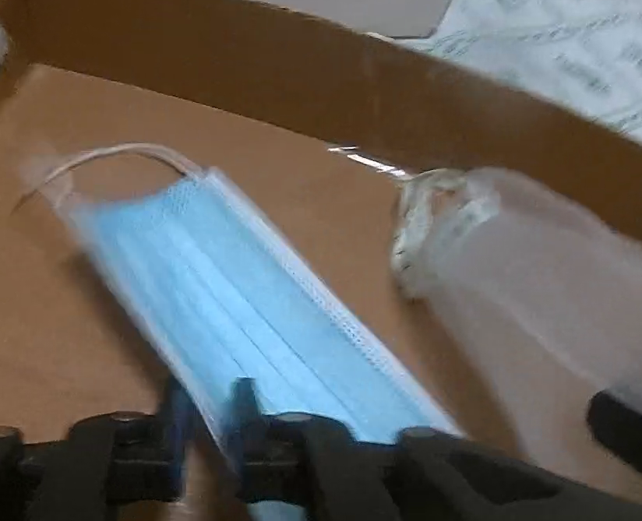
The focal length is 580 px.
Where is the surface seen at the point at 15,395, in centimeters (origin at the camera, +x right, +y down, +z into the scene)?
(-9.6, 4.5, 16.5)

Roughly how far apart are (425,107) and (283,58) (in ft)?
0.20

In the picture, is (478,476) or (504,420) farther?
(504,420)

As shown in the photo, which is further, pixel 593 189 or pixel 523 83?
pixel 523 83

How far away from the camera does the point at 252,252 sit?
0.700ft

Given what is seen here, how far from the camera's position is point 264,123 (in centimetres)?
25.5

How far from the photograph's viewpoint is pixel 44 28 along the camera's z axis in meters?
0.22

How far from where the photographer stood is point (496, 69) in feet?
1.08

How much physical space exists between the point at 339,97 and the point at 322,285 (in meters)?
0.08

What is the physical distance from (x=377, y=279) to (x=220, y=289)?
0.06 meters

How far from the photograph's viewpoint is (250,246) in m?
0.21

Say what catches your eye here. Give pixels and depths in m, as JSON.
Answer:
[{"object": "pleated blue mask", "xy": [231, 300], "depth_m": 0.199}, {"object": "shallow brown cardboard tray", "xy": [309, 82], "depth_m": 0.234}]

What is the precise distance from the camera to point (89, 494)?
7.2cm

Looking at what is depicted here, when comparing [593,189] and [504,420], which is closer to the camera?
[504,420]

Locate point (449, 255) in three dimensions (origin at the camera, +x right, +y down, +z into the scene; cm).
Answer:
(4.5, -0.2, 19.8)

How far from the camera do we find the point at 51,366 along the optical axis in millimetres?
174

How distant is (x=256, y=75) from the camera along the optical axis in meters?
0.24

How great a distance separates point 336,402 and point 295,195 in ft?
0.30
